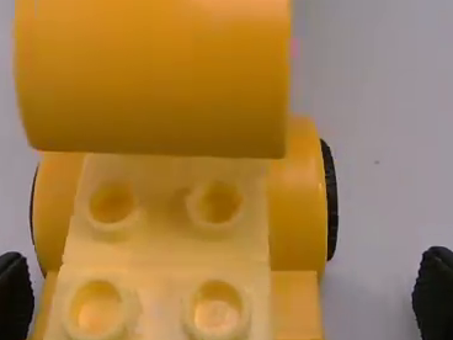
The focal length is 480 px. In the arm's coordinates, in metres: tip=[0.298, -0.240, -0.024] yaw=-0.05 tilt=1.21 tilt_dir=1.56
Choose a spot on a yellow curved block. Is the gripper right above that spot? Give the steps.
Yellow curved block: pixel (153, 11)
Spot straight below the gripper: (224, 276)
Gap right in the picture ≈ -0.002 m
Gap up in the picture ≈ 0.004 m
Picture right, in the arm's axes = (cos(yaw), sin(yaw)) = (cos(-0.05), sin(-0.05)) = (0.999, -0.050)
Picture up, in the arm's axes = (-sin(yaw), cos(yaw)) = (0.050, 0.999)
Move = gap right · picture right + gap up · picture up = -0.002 · (0.999, -0.050) + 0.004 · (0.050, 0.999) = (-0.002, 0.004) m
New position = tip + move = (0.298, -0.240) + (-0.002, 0.004) = (0.296, -0.236) m
Distance to move = √((-0.002)² + 0.004²) = 0.004 m
Lined up (within 0.02 m)? 0.004 < 0.02, so yes
